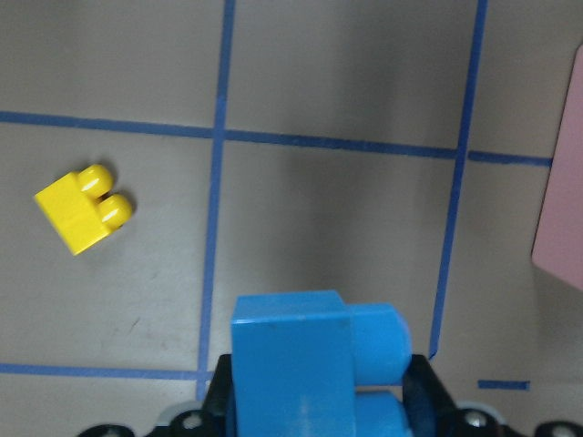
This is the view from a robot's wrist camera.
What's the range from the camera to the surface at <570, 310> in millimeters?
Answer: 457 mm
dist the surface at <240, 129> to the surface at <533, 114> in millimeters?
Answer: 292 mm
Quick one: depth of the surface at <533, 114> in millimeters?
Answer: 421 mm
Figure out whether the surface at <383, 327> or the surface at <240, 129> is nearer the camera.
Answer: the surface at <383, 327>
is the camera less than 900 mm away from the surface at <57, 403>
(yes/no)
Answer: yes
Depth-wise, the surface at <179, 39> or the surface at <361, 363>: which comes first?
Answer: the surface at <361, 363>
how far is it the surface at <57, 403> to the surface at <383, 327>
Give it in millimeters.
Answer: 420 mm
